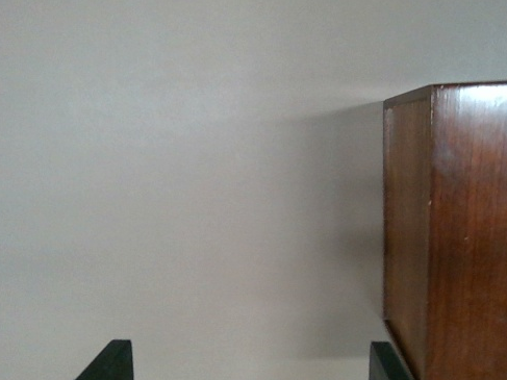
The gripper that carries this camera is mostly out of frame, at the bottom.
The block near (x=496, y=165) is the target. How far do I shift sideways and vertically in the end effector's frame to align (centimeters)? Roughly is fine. right by 22 cm and up by 9 cm
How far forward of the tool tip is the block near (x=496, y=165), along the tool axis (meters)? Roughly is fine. 0.23 m
